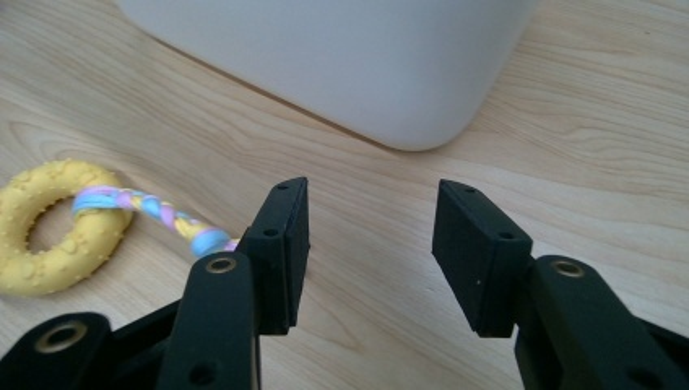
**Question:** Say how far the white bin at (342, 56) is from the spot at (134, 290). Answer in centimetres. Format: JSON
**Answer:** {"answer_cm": 14.5}

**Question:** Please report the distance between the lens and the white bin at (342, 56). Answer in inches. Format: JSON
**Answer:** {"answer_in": 5.9}

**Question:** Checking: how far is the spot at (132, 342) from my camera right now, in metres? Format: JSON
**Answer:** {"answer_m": 0.062}

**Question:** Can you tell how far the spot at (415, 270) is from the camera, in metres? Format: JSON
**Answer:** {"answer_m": 0.164}

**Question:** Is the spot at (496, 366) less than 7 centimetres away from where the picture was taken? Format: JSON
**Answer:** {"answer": false}

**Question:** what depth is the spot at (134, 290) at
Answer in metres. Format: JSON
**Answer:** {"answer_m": 0.167}

